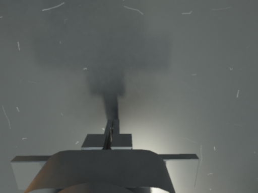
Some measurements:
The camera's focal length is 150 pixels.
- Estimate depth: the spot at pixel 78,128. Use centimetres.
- Close to 15.8 cm.
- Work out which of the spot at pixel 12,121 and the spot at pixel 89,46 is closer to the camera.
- The spot at pixel 89,46 is closer to the camera.
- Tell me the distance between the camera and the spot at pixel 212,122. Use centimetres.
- The depth is 15.4 cm.
